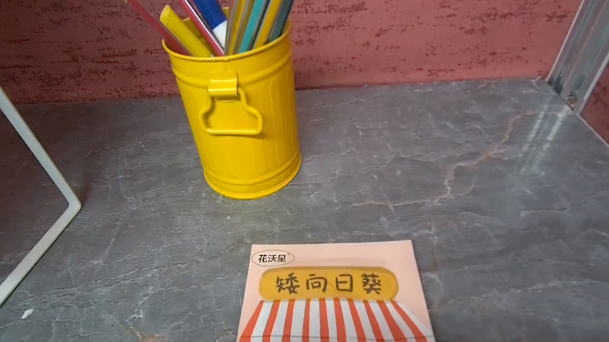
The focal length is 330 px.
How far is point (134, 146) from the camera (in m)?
0.356
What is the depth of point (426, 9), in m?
0.368
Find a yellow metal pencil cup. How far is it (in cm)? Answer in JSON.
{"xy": [238, 91], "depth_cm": 21.1}
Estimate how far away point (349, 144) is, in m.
0.320
